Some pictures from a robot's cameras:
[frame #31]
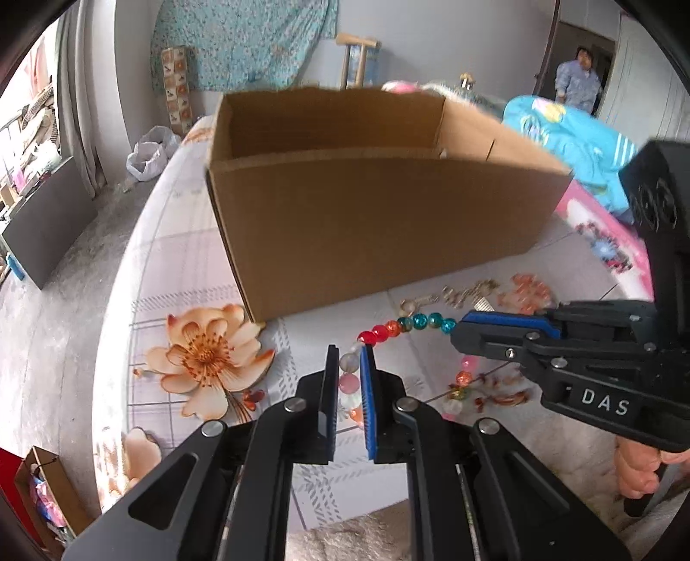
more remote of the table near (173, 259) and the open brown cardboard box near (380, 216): The table.
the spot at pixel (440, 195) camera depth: 13.6 cm.
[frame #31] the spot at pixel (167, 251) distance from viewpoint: 21.2 cm.
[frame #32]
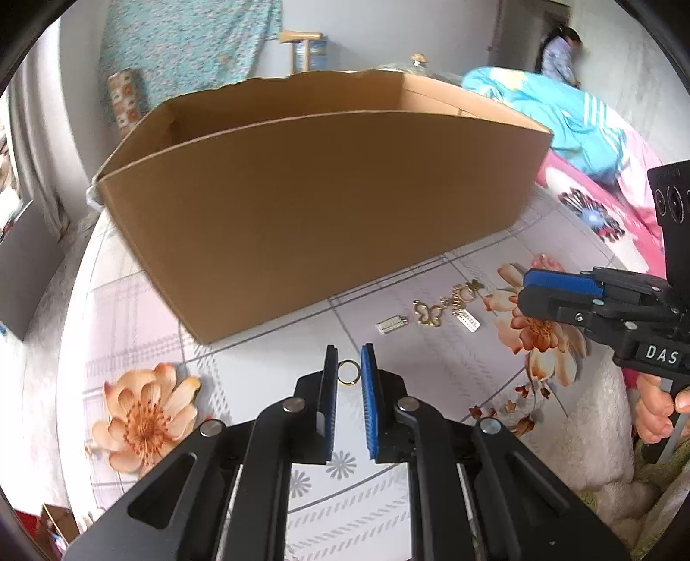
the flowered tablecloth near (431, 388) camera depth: 13.9 cm.
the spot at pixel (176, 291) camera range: 10.6 cm.
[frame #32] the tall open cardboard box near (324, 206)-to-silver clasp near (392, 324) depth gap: 5.2 cm.
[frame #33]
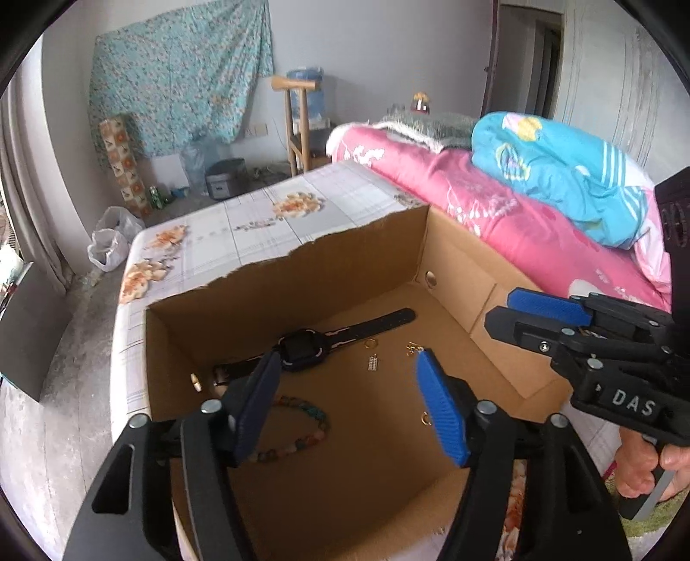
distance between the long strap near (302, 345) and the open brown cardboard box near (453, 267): 17.9 cm.
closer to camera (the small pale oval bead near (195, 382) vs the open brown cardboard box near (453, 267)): The small pale oval bead.
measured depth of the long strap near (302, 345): 26.4 cm.
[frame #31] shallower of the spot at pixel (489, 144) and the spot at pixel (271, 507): The spot at pixel (271, 507).
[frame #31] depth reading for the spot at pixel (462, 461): 6.2 cm.
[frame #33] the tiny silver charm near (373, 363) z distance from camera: 26.5 cm.
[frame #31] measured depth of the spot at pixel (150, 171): 112.4 cm.
